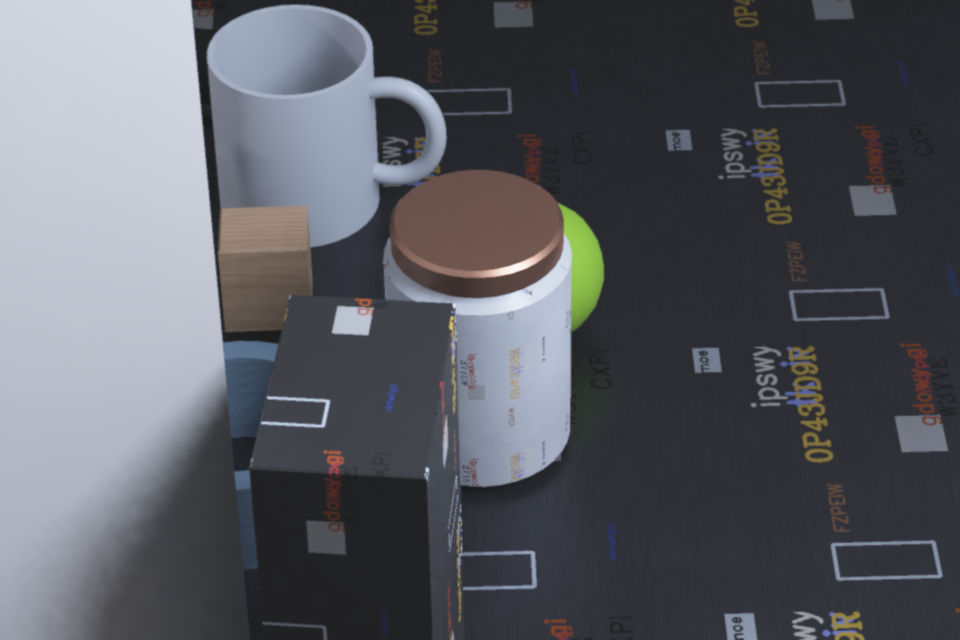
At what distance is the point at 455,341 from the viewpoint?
1.129 m

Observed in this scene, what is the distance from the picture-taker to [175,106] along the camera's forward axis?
103.6cm

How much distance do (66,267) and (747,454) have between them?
400mm

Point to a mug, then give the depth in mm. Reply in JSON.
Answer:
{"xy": [308, 129], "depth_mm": 1403}

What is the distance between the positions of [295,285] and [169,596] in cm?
24.8

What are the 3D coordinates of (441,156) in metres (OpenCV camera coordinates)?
(-0.019, -0.081, 1.441)

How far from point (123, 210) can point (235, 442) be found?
1.008 ft

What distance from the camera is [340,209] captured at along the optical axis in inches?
56.75

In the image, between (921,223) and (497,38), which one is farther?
(497,38)

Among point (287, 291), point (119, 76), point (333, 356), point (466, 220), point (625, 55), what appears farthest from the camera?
point (625, 55)

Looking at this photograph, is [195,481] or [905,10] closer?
[195,481]

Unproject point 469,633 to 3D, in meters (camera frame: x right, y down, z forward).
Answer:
(-0.004, 0.134, 1.241)

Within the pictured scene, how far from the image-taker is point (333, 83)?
1.473m

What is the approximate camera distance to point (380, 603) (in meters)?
1.088

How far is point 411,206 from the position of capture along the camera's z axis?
1.266m

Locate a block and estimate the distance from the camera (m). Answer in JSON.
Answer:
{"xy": [262, 264], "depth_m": 1.371}

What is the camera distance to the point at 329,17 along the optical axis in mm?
1448

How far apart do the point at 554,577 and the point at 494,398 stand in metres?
0.082

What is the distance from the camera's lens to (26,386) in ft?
3.480
